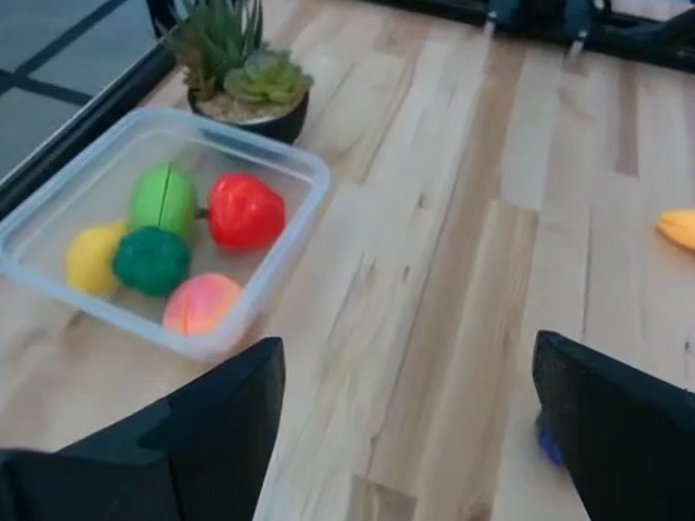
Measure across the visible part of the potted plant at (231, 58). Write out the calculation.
Real span ≈ 12.2 cm
Endpoints: (170, 39), (311, 83)
Span in the image = sqrt((311 - 170)^2 + (83 - 39)^2) = 148 px
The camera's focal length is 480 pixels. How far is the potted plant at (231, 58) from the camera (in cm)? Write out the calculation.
Distance from the camera = focal length * real span / span in the image = 480 * 12.2 / 148 = 39.6 cm
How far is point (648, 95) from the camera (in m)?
0.542
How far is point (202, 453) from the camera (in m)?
0.067
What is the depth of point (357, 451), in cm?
29.7
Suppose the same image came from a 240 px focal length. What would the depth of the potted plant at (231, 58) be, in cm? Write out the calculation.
Distance from the camera = focal length * real span / span in the image = 240 * 12.2 / 148 = 19.8 cm
